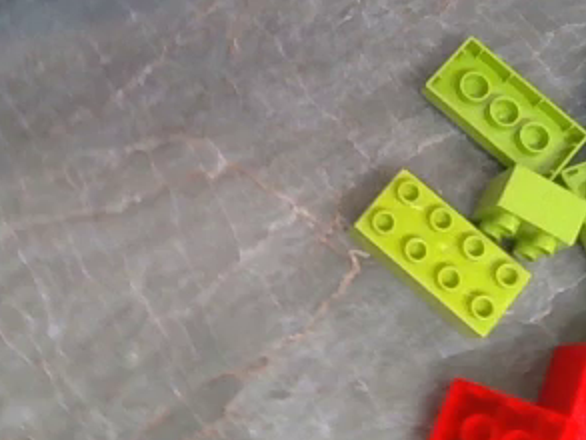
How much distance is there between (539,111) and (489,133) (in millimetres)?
25

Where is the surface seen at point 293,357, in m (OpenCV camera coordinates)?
(-0.001, 0.053, 0.319)

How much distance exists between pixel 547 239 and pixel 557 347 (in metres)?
0.047

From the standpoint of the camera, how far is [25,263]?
31.2cm

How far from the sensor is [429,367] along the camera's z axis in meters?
0.325

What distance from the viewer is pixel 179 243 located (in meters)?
0.321

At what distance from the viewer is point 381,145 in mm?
339

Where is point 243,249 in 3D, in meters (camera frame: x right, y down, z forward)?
(-0.021, 0.011, 0.324)

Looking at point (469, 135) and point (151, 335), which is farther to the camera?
point (469, 135)

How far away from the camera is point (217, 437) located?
310 millimetres

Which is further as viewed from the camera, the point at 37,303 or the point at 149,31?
the point at 149,31

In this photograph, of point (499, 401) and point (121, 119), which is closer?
point (499, 401)

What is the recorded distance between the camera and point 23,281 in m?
0.311

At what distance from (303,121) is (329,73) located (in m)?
0.025

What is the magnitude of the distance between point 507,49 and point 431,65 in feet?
0.117

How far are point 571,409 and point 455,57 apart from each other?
5.64 inches

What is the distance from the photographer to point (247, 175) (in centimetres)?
33.0

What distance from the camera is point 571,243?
30.9 cm

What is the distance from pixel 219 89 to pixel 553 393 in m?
0.177

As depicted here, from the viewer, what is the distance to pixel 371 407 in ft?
1.048

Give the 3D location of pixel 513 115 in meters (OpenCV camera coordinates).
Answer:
(0.092, -0.045, 0.340)
